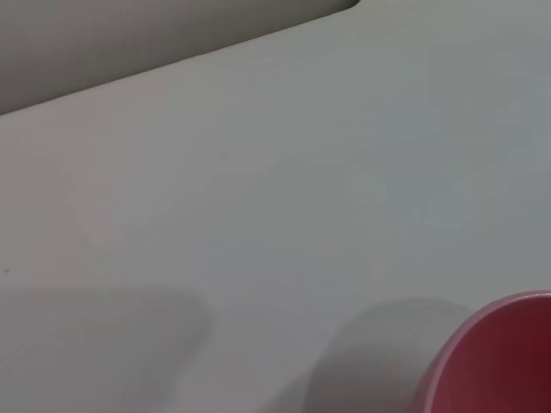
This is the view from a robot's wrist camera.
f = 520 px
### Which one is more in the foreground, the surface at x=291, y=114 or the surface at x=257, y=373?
The surface at x=257, y=373

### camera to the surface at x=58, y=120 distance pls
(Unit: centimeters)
28.4 cm

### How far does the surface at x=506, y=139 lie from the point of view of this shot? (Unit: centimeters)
34.7 cm

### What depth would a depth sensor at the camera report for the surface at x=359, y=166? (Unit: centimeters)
30.8 cm

